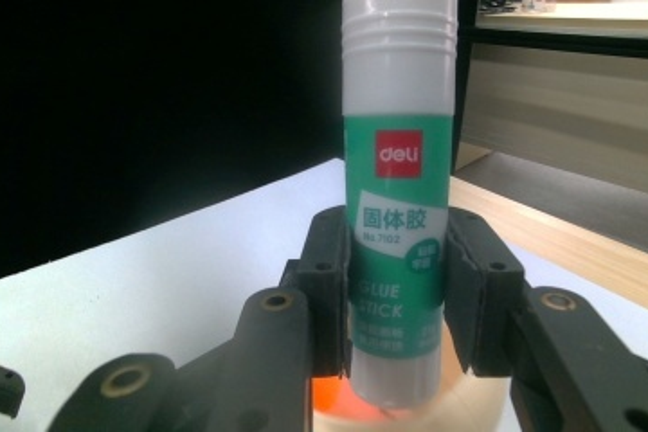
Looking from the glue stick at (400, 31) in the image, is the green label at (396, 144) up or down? down
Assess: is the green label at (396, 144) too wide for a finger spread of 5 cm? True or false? False.
